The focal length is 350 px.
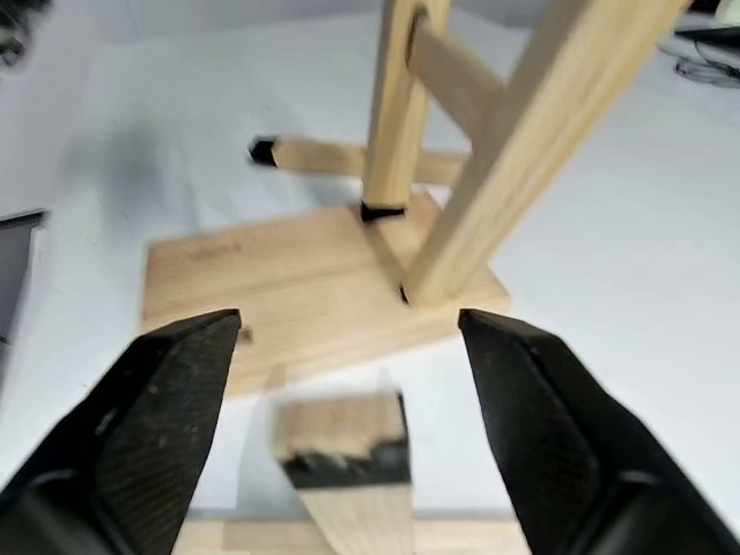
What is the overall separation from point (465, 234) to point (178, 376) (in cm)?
14.7

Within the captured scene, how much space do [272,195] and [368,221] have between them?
0.396ft

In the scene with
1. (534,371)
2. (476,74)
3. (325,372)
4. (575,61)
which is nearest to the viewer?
(534,371)

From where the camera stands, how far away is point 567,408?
0.187 ft

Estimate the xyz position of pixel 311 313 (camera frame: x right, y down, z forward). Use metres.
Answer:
(-0.034, 0.010, 0.227)

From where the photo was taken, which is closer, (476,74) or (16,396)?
(476,74)

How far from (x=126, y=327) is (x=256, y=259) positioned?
0.103 m

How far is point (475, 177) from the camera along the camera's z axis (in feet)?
0.519

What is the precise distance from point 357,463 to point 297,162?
338 millimetres

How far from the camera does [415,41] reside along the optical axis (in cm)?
19.4

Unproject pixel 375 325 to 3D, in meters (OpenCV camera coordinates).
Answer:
(0.007, 0.017, 0.220)

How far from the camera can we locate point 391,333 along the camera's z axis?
0.216 m

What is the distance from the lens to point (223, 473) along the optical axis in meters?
0.188

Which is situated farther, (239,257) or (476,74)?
(239,257)

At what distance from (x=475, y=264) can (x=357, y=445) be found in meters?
0.146

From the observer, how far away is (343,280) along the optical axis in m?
0.245

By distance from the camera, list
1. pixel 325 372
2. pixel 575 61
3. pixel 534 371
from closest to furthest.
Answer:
1. pixel 534 371
2. pixel 575 61
3. pixel 325 372

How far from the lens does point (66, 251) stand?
30.5 cm

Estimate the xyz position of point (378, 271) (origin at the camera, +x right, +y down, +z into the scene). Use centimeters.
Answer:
(1.0, -1.9, 25.0)

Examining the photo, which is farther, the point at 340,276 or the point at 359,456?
the point at 340,276

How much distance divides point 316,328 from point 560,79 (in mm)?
168

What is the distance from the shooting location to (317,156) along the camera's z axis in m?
0.359

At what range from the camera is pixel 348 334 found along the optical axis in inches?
8.51
